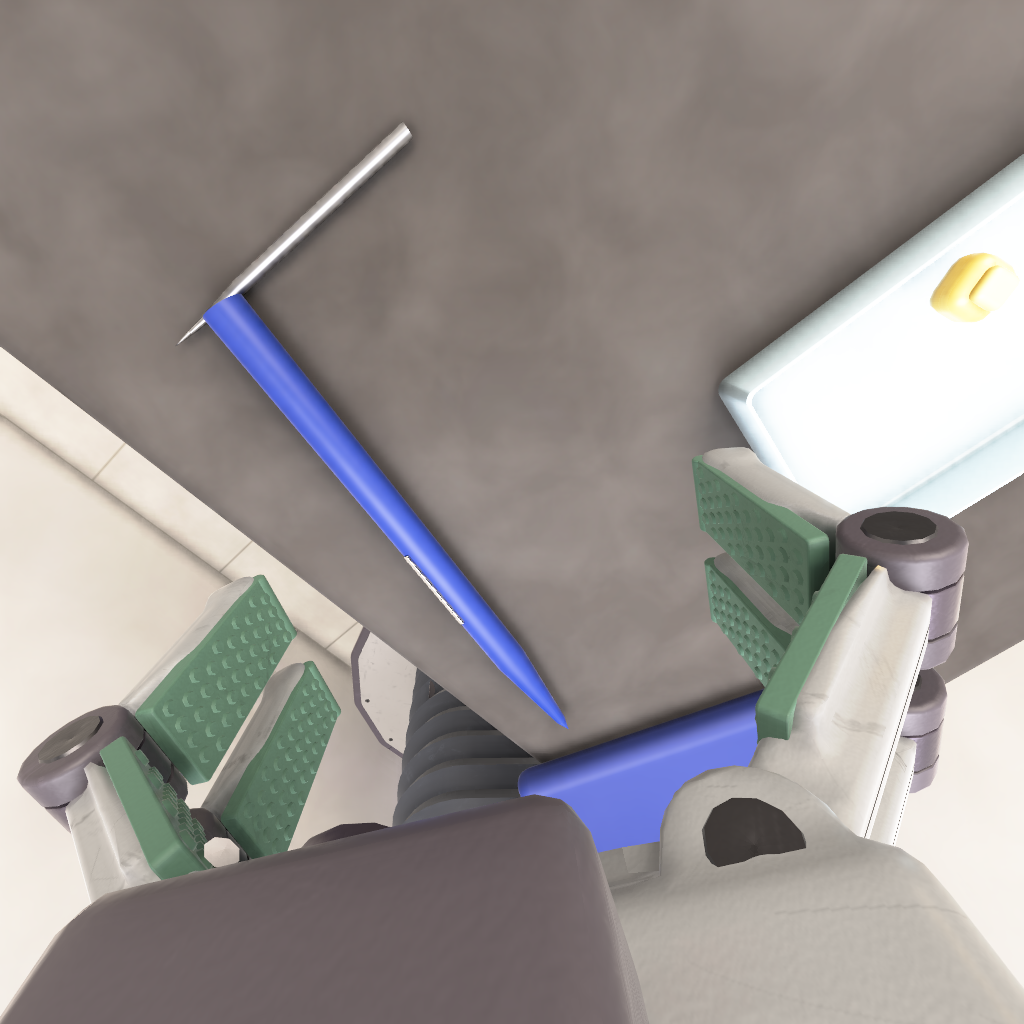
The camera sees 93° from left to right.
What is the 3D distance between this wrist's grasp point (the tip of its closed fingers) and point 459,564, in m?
0.132

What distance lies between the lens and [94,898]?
0.061 metres

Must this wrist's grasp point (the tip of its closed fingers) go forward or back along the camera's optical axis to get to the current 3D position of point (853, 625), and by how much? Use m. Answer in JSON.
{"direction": "back", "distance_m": 0.072}

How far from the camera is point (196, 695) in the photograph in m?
0.095

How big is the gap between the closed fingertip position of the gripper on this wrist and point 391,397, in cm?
12.9

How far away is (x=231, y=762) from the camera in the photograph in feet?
0.366

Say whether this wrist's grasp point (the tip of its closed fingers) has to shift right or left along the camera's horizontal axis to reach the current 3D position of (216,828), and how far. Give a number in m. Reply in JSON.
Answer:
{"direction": "left", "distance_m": 0.055}

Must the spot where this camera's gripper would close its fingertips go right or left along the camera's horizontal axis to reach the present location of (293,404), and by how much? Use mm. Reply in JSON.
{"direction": "left", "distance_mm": 89}

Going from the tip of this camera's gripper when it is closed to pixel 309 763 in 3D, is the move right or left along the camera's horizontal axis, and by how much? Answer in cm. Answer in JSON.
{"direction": "left", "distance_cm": 4.9}

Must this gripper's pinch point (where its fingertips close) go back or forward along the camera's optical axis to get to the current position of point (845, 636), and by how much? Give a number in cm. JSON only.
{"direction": "back", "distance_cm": 7.4}

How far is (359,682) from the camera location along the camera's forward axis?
92.0 centimetres

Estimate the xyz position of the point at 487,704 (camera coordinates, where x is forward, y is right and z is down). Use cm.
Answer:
(30.7, -1.5, 12.1)

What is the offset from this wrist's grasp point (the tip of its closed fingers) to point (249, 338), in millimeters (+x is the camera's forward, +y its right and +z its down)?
(61, -101, -92)

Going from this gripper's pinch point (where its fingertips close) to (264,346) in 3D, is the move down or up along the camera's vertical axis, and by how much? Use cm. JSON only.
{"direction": "up", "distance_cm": 9.0}

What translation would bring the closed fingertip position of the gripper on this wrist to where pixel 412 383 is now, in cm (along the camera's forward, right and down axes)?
(8.9, -4.2, -8.2)

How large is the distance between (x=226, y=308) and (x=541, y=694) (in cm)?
24.7

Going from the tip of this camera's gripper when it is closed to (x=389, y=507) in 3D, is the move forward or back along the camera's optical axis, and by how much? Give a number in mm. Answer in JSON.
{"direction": "forward", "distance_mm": 95}

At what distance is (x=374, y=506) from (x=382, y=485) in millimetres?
11

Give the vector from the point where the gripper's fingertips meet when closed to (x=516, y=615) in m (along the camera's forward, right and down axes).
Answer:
(0.146, 0.006, 0.036)
